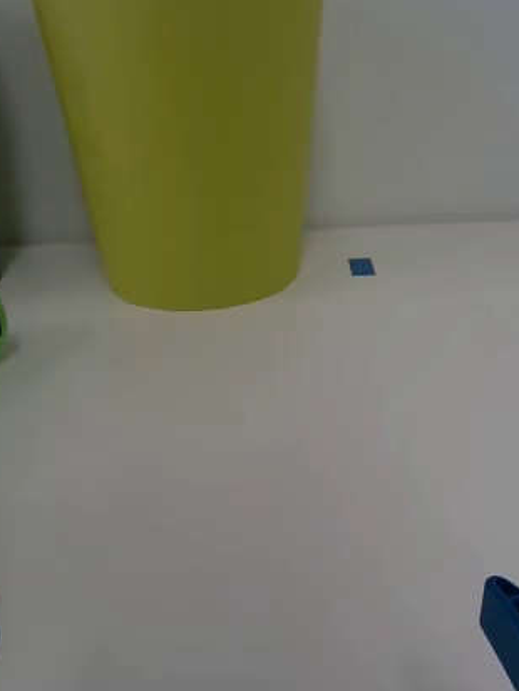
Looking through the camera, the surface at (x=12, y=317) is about 49.0 cm away.
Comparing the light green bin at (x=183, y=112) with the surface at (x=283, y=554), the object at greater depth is the light green bin at (x=183, y=112).
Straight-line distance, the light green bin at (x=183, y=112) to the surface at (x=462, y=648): 33.6 cm.
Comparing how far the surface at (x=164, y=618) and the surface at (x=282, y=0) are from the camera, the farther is the surface at (x=282, y=0).
